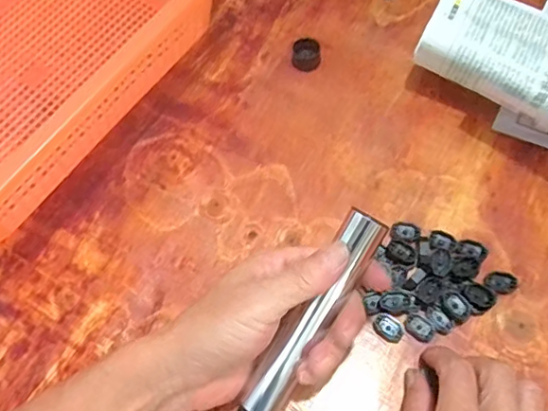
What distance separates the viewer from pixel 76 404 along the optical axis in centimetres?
31.3

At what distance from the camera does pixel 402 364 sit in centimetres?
37.1

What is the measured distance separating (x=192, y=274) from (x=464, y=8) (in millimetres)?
291

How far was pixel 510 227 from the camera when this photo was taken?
40.7cm

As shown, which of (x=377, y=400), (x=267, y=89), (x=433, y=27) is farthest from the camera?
(x=267, y=89)

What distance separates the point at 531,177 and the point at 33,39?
0.455m

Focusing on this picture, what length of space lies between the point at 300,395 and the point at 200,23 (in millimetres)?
322

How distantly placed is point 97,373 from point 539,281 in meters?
0.308

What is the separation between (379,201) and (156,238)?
6.93 inches

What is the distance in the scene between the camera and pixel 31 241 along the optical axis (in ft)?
1.403

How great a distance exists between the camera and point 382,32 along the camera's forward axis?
0.496 meters

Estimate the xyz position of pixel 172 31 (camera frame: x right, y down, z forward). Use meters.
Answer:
(-0.082, -0.141, 0.443)

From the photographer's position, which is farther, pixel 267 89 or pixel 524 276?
pixel 267 89

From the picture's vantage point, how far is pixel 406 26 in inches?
19.50

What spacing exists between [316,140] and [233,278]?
17.3cm

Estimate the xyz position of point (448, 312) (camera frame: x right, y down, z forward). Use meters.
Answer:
(0.122, 0.075, 0.375)

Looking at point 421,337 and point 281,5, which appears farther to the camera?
point 281,5

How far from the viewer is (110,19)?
0.522m

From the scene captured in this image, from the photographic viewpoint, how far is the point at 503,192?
1.377ft

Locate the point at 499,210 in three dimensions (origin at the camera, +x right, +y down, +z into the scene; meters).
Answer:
(0.175, 0.004, 0.414)

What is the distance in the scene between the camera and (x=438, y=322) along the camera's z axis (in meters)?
0.375

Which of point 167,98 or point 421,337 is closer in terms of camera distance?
point 421,337

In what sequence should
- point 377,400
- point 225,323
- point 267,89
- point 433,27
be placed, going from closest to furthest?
1. point 225,323
2. point 377,400
3. point 433,27
4. point 267,89
